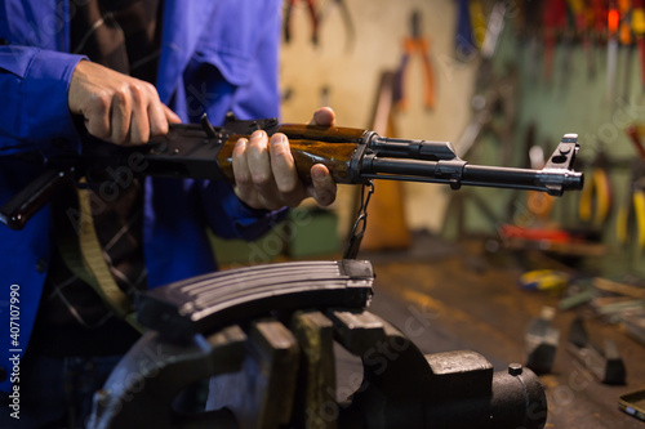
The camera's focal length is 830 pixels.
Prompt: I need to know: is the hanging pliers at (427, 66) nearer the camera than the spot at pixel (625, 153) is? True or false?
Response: false

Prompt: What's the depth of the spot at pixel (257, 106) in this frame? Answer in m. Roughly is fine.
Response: 0.7 m

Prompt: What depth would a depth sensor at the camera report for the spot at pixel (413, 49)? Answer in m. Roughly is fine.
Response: 1.6 m

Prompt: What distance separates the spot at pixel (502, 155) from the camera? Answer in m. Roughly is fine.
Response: 1.7 m

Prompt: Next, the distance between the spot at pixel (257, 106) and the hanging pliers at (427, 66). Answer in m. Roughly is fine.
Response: 1.0 m

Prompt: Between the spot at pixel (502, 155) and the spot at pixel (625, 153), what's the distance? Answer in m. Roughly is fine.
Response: 0.3 m

